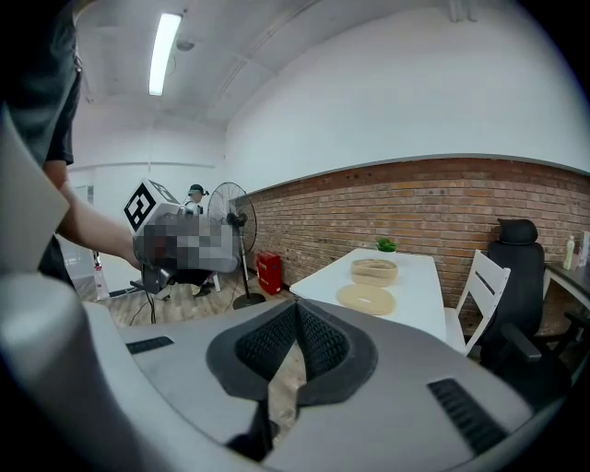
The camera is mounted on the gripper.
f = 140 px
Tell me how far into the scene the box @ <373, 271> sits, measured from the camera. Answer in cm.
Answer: 56 centimetres.
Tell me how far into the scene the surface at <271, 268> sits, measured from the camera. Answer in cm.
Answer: 184 centimetres.
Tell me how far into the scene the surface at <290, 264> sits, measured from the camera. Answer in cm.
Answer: 183 centimetres.
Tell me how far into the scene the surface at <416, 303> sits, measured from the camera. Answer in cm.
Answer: 39 centimetres.
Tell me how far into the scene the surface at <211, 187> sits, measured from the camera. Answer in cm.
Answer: 264 centimetres.
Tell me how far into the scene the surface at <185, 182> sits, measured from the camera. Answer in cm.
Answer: 230 centimetres.
